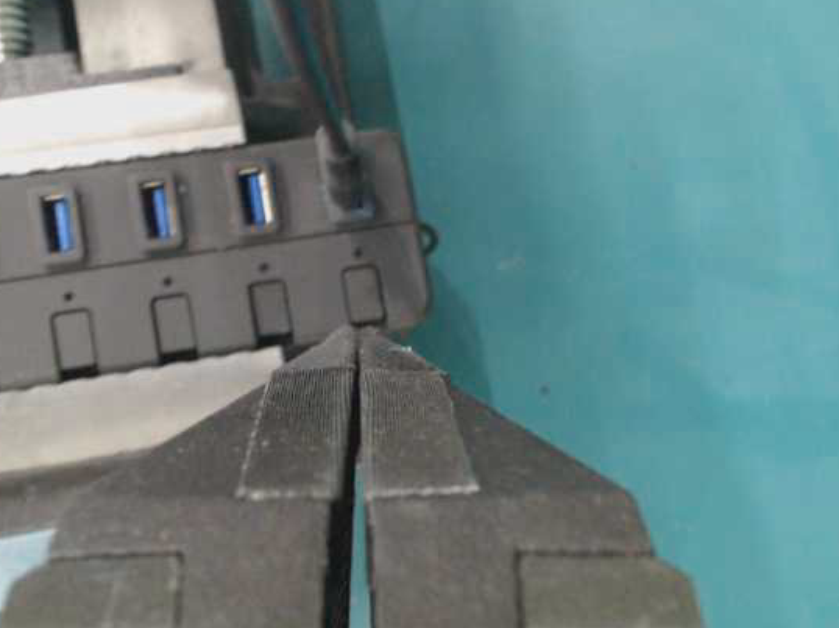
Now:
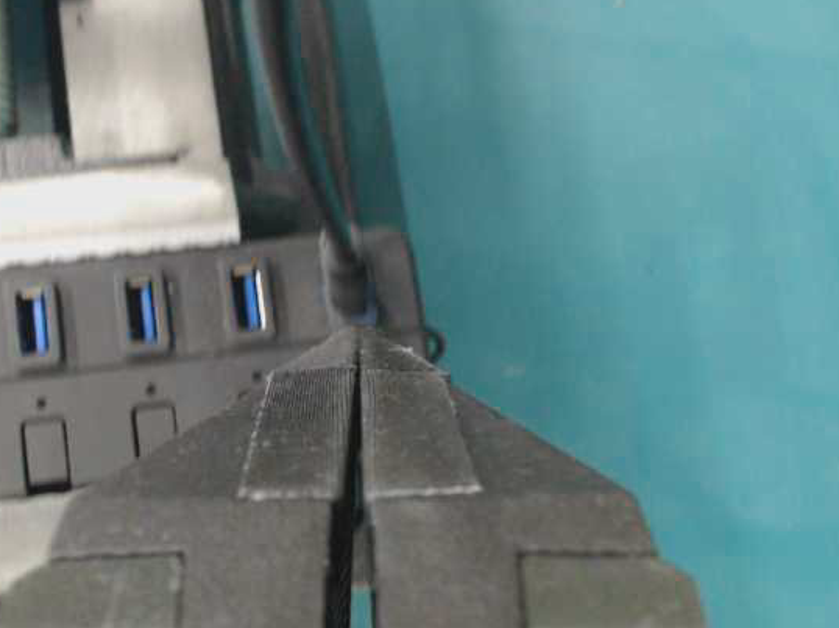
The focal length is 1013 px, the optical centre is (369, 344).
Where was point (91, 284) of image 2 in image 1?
[108, 186]
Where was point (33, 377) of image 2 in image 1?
[60, 273]
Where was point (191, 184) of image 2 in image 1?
[196, 93]
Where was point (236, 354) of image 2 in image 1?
[244, 247]
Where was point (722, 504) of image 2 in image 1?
[704, 383]
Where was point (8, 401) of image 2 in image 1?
[38, 295]
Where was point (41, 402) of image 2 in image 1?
[68, 296]
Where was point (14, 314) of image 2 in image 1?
[40, 215]
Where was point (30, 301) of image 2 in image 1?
[53, 203]
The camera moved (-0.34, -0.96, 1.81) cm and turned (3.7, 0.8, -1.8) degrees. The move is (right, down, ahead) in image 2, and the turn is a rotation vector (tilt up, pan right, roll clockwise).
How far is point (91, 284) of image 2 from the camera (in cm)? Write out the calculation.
Same point in image 1: (108, 186)
Lens distortion: small
Corrected for the turn = (108, 186) rotated by (-3.7, -0.8, 1.8) degrees = (99, 244)
Disparity in y = 244 − 284 = -40 px
Pixels from centre = 244 − 344 = -100 px
Depth = (focal length × move down − pixels from centre × move ahead) / disparity = (1013 × (-0.96) − (-100) × 1.81) / (-40) = (-972.48 − (-181)) / (-40) = -791.48 / (-40) = 19.8 cm
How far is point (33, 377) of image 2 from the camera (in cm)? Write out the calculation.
Same point in image 1: (60, 273)
Lens distortion: small
Corrected for the turn = (60, 273) rotated by (-3.7, -0.8, 1.8) degrees = (47, 328)
Disparity in y = 328 − 377 = -49 px
Pixels from centre = 328 − 344 = -16 px
Depth = (focal length × move down − pixels from centre × move ahead) / disparity = (1013 × (-0.96) − (-16) × 1.81) / (-49) = (-972.48 − (-28.96)) / (-49) = -943.52 / (-49) = 19.3 cm
